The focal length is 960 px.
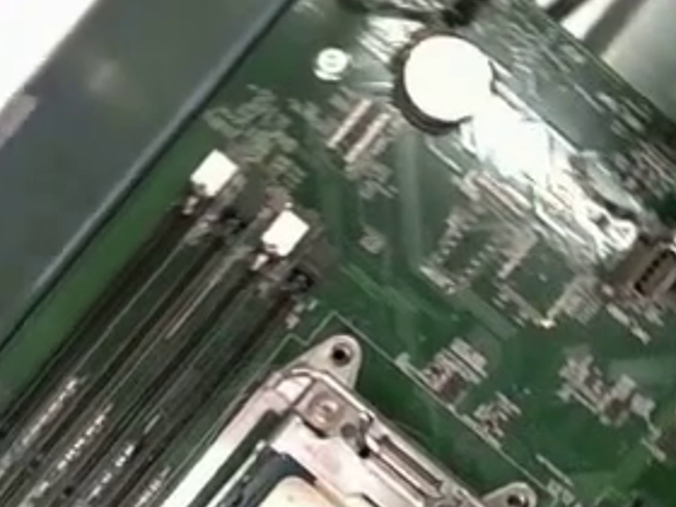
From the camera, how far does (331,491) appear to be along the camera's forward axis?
0.726 ft

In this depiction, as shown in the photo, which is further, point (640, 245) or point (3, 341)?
point (640, 245)

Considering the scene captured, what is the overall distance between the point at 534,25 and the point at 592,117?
0.087 feet

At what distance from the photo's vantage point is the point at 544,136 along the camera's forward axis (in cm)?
24.0

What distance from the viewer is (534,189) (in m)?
0.239

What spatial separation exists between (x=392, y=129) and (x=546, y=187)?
4.0 centimetres

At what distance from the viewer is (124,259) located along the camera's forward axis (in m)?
0.223

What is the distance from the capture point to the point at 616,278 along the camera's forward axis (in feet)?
0.783

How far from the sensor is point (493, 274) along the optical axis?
0.775 ft

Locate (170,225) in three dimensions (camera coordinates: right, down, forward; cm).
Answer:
(-4.0, -0.6, 22.4)

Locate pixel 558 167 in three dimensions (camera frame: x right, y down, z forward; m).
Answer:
(0.053, -0.021, 0.240)

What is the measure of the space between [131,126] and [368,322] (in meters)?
0.078

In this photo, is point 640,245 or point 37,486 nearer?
point 37,486

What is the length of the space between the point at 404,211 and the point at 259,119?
41 mm

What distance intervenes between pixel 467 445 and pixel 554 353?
31 millimetres

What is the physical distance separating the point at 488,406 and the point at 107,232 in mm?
100

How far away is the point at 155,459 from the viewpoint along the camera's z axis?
0.723 feet

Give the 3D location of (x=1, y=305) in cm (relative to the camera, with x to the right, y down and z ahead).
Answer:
(-7.0, 1.1, 19.4)

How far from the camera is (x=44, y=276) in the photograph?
0.212m

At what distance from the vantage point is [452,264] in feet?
0.771
